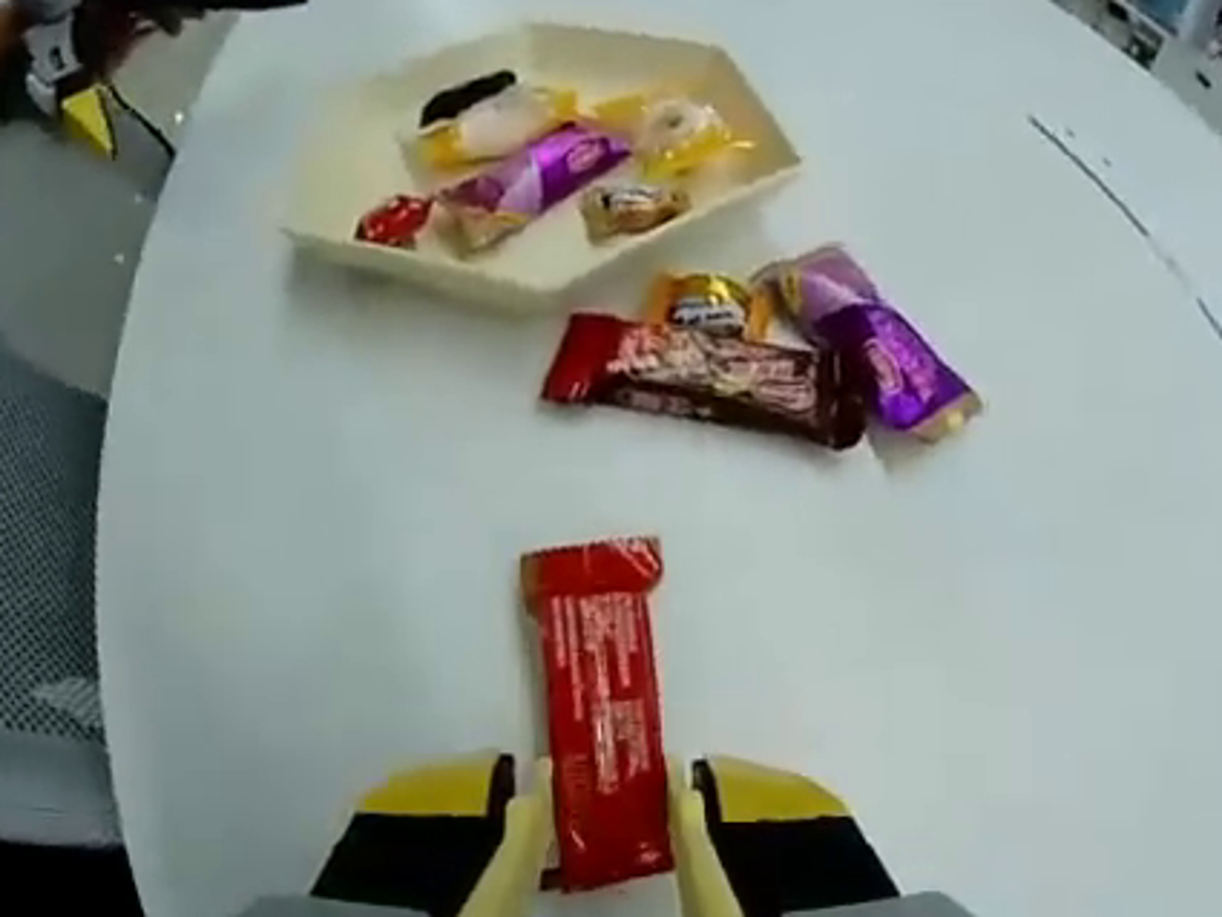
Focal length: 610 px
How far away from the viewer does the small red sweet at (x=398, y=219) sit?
7.9 inches

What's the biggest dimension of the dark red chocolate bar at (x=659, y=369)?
3.8 inches

